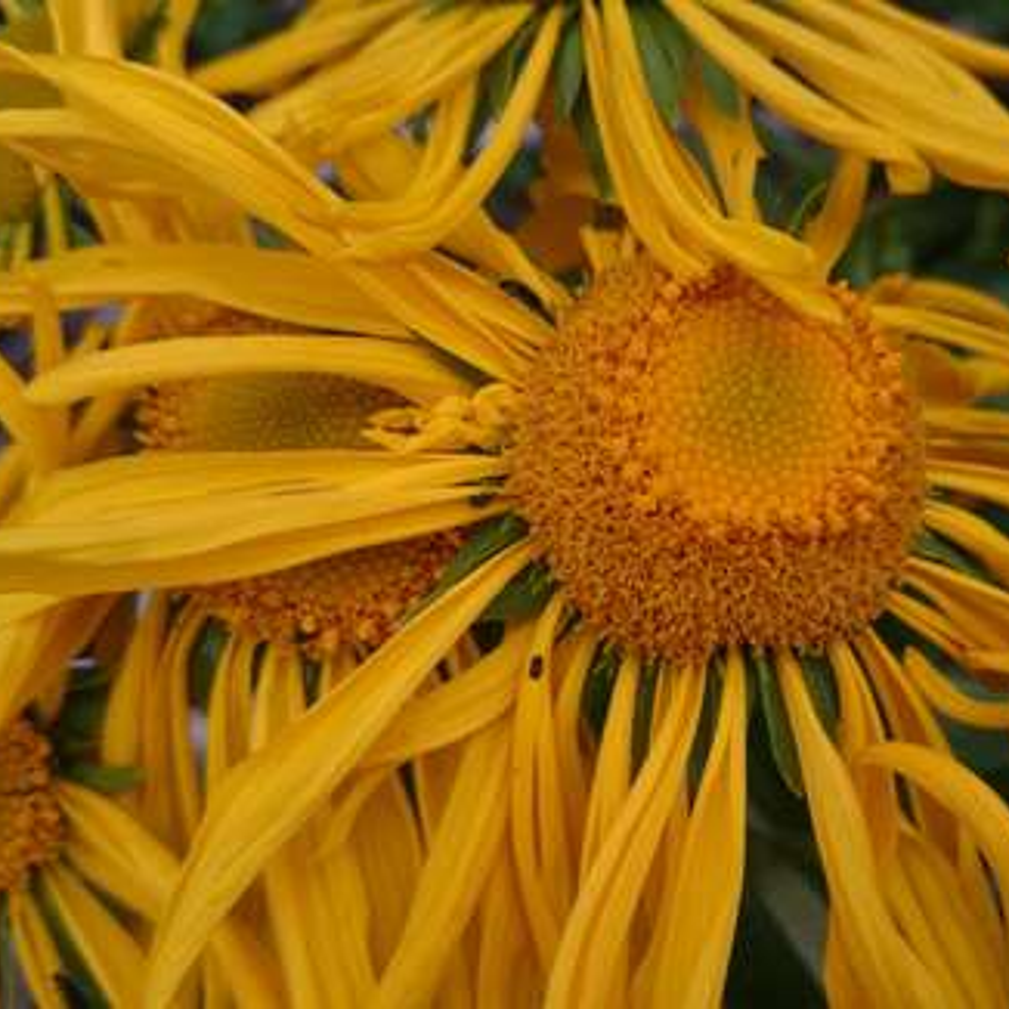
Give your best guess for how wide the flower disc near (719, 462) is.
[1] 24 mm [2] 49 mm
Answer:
1
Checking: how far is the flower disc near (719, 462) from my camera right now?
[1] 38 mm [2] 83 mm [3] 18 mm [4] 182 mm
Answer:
4
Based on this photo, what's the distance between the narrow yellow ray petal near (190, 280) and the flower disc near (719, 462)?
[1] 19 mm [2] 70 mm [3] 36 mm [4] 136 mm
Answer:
3
